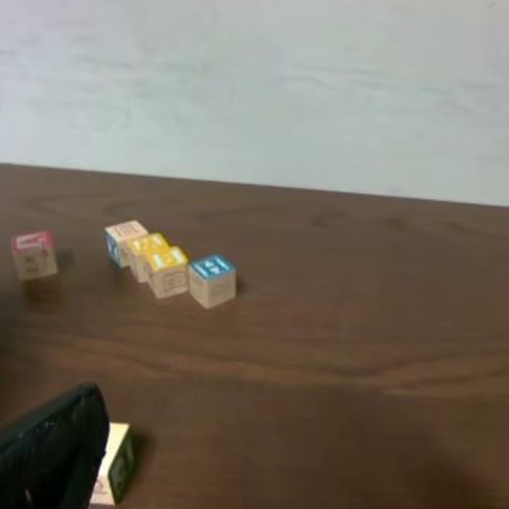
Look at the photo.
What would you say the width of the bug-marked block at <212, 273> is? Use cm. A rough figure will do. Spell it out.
Four centimetres

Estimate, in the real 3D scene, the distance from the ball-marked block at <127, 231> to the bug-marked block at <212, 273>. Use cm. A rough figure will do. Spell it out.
Eleven centimetres

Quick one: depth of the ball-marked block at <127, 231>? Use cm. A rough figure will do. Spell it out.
Forty-two centimetres

